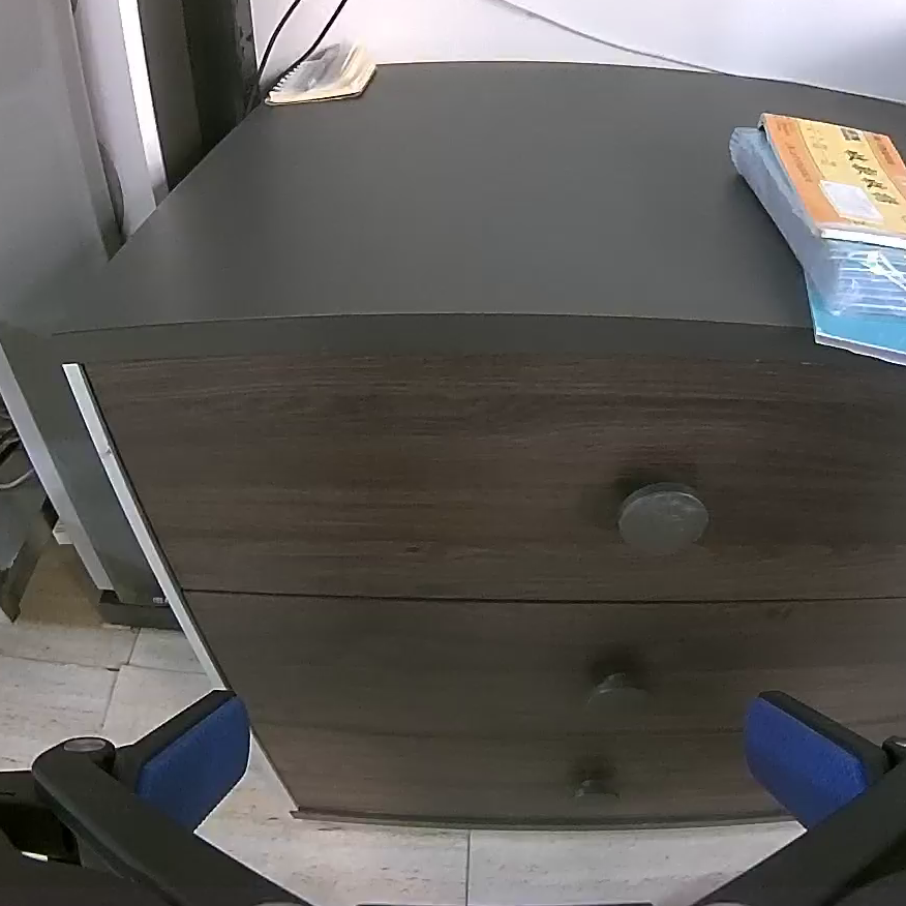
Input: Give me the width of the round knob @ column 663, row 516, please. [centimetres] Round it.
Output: 5 centimetres
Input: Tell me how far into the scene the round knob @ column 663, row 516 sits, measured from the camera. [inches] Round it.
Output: 15 inches
